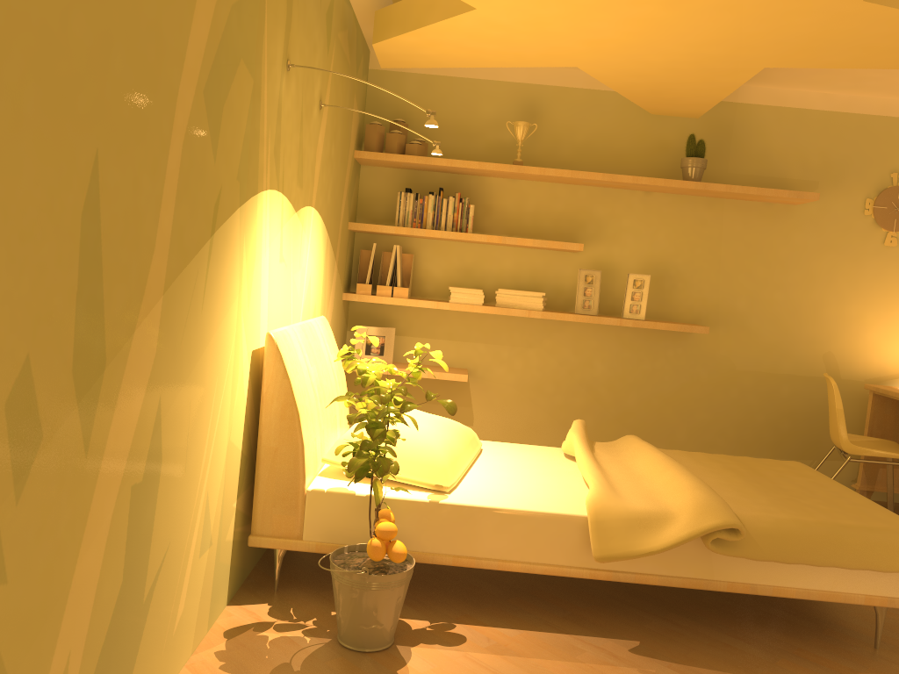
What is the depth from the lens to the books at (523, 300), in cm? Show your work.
Edge pixels: (495, 298), (544, 302)
Actual span across the line of sight ≈ 28.3 cm
Span in pixels = √((544 − 495)² + (302 − 298)²) = 49 px
Focal length ≈ 780 px
Distance = focal length × actual span / span in pixels = 780 × 28.3 / 49 = 450.5 cm
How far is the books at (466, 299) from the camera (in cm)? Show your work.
Edge pixels: (449, 299), (483, 300)
Actual span across the line of sight ≈ 20.2 cm
Span in pixels = √((483 − 449)² + (300 − 299)²) = 34 px
Distance = focal length × actual span / span in pixels = 780 × 20.2 / 34 = 463.4 cm
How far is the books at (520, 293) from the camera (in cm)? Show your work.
Edge pixels: (496, 292), (545, 294)
Actual span across the line of sight ≈ 29.0 cm
Span in pixels = √((545 − 496)² + (294 − 292)²) = 49 px
Distance = focal length × actual span / span in pixels = 780 × 29.0 / 49 = 461.6 cm
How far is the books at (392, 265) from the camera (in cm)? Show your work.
Edge pixels: (399, 245), (391, 286)
Actual span across the line of sight ≈ 23.9 cm
Span in pixels = √((399 − 391)² + (286 − 245)²) = 42 px
Distance = focal length × actual span / span in pixels = 780 × 23.9 / 42 = 443.9 cm
